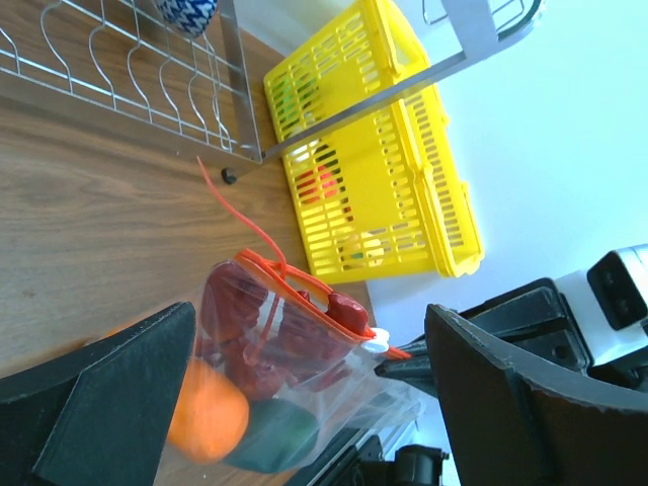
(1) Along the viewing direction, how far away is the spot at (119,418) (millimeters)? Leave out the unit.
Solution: 95
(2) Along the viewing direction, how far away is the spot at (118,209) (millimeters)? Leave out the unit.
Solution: 398
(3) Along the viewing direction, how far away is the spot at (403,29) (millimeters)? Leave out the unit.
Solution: 664
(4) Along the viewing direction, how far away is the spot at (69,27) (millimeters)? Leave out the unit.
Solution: 398
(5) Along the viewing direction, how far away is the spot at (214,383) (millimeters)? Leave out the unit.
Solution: 262
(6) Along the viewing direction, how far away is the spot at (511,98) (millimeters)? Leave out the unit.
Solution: 754
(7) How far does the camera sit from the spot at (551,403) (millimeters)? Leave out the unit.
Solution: 66
